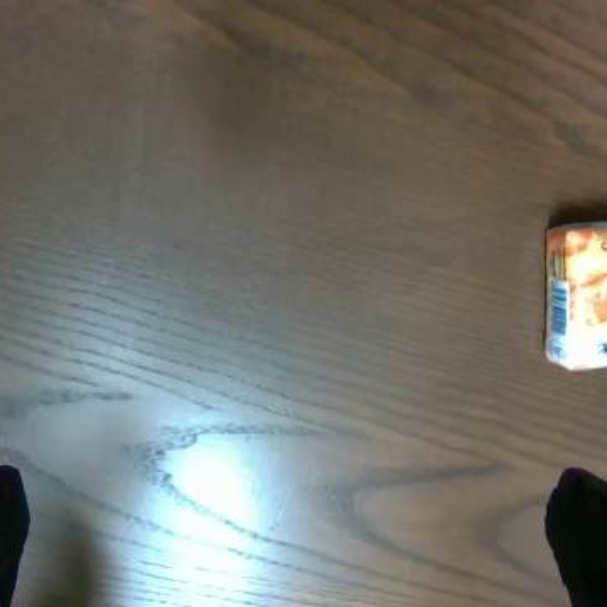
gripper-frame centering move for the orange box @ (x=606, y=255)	Right by 162 millimeters, then down by 26 millimeters
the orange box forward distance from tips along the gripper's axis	187 millimeters
